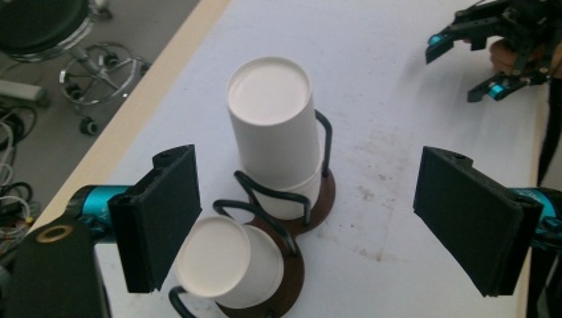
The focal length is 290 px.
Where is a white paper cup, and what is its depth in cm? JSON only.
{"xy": [269, 89], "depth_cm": 19.2}
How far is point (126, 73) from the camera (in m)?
1.29
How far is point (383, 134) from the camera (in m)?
0.39
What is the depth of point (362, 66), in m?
0.43
